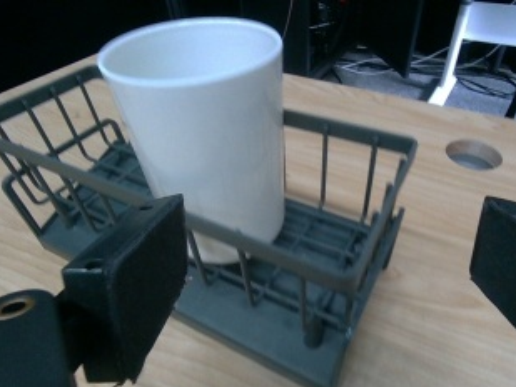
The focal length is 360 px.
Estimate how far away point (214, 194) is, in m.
0.155
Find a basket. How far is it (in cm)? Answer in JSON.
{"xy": [96, 189], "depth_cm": 16.5}
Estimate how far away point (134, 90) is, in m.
0.123
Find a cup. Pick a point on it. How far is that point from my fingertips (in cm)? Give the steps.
Where the fingertips would meet: at (322, 221), depth: about 11.2 cm
Cup: at (191, 69), depth: about 18.0 cm
Ahead = object depth - fingertip depth = 18.0 - 11.2 = 6.8 cm
Right of the fingertips: about -6.0 cm
Down from the fingertips: about -7.2 cm
Distance = sqrt(ahead^2 + right^2 + down^2) = sqrt(6.8^2 + (-6.0)^2 + (-7.2)^2) = 11.6 cm
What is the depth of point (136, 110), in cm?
13.0
